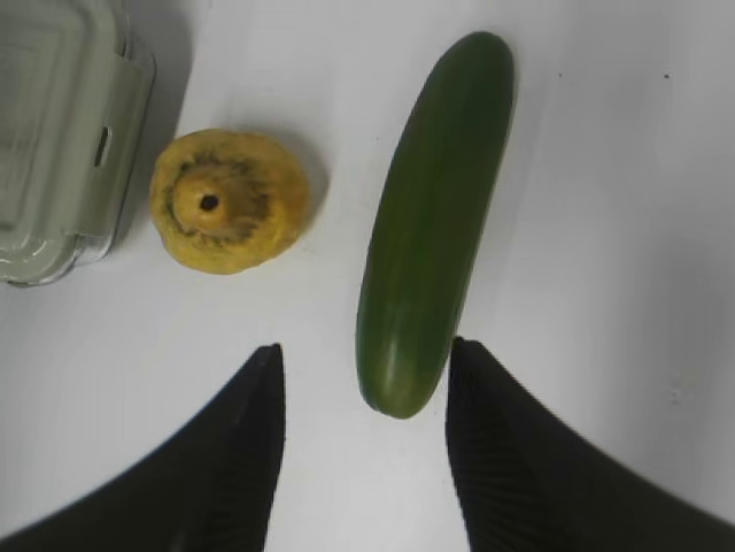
Width of the cucumber at (427, 219) greater than 100 mm?
No.
width of the pear at (227, 200)?
73 mm.
Estimate the physical length of the cucumber at (427, 219) from the picture.
179 mm.
Measure the pear at (227, 200) to the lunch box at (57, 138), straight line.
103 mm.
